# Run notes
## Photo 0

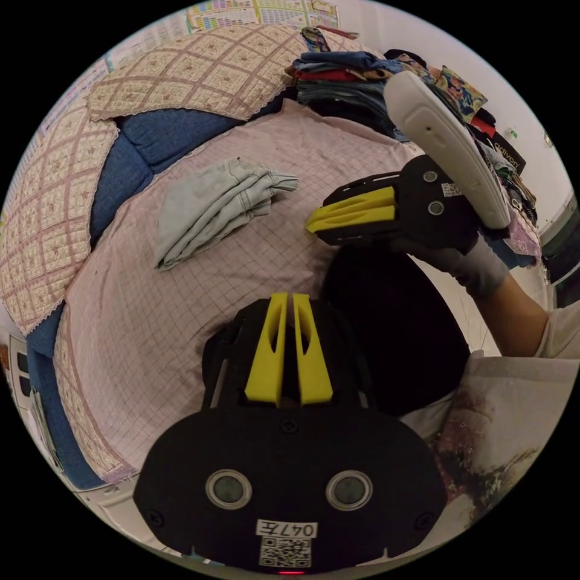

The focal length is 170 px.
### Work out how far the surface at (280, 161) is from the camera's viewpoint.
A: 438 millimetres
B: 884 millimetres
A

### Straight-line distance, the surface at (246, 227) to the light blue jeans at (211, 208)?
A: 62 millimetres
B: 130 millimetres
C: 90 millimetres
C

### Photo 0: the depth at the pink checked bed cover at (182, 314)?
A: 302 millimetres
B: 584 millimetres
A

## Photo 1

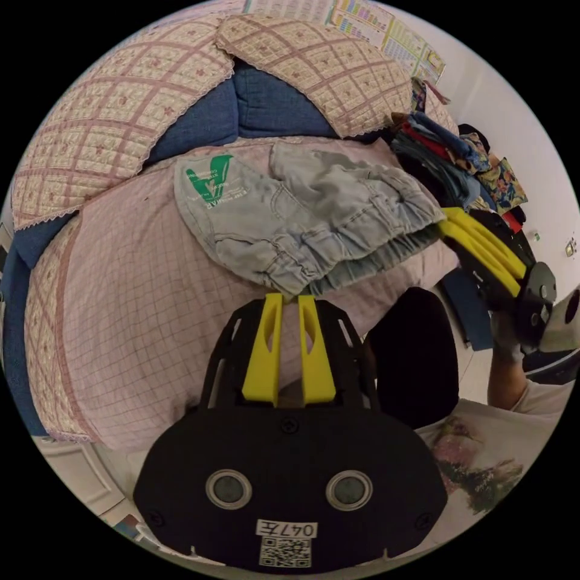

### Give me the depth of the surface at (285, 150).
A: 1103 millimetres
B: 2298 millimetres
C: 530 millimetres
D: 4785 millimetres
C

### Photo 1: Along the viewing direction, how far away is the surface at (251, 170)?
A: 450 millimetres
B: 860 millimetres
A

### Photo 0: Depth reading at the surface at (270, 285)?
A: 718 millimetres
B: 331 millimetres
B

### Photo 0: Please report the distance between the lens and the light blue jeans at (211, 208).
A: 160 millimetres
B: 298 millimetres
B

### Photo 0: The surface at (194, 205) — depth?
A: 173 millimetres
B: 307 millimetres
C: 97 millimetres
B

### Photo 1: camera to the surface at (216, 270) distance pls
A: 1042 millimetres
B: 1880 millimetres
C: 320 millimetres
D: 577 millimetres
C

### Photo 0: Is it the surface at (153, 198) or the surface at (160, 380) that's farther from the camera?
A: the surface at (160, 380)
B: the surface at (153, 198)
B

